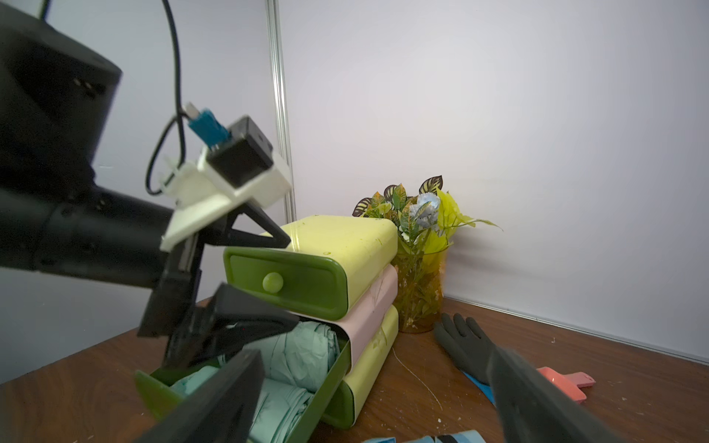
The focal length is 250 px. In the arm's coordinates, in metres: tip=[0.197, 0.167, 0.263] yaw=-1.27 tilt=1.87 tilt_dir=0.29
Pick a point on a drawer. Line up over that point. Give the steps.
Drawer: pixel (330, 383)
Going straight down, the gripper lands: below the image
Offset right in the image ~ -0.046 m
Offset up in the image ~ 0.161 m
Image right, in the arm's axes = (cos(yaw), sin(yaw)) = (cos(-1.27), sin(-1.27)) = (0.296, -0.955)
Image up, in the arm's axes = (-sin(yaw), cos(yaw)) = (0.955, 0.296)
Move = offset right * image right + offset up * image up = -0.046 * (0.296, -0.955) + 0.161 * (0.955, 0.296) = (0.140, 0.092) m
Goal = tip + move = (0.197, 0.167) + (0.140, 0.092) = (0.337, 0.259) m
Length of the move = sqrt(0.140**2 + 0.092**2) = 0.168 m
Lined up before the move (within 0.02 m)? 0.168 >= 0.02, so no
